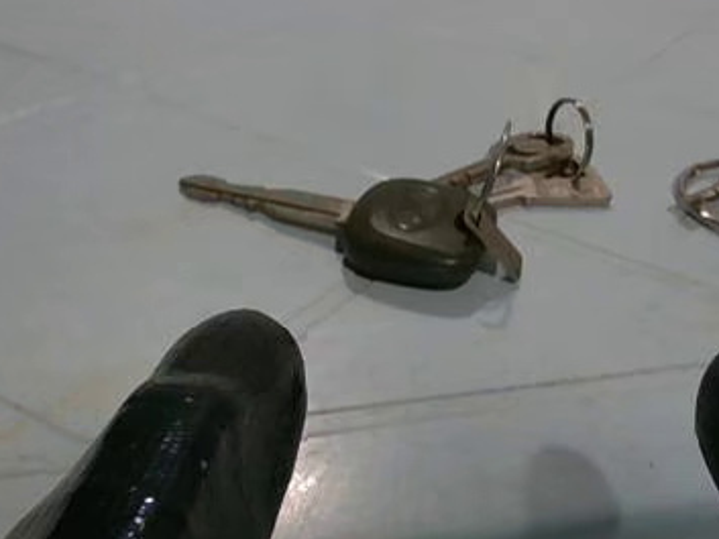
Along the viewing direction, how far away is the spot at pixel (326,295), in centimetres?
18.7 centimetres.
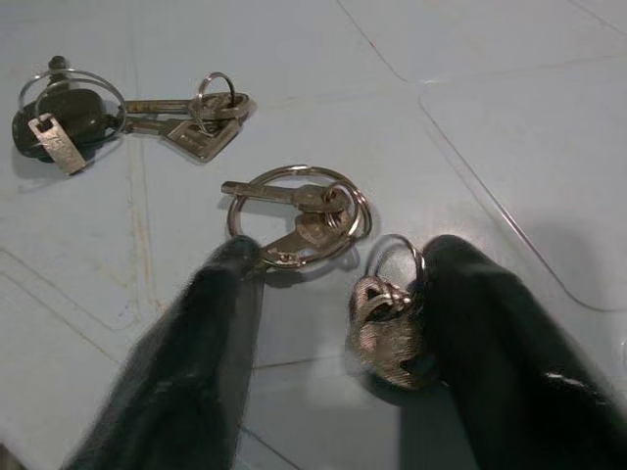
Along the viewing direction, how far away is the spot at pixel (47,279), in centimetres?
11.1 centimetres.
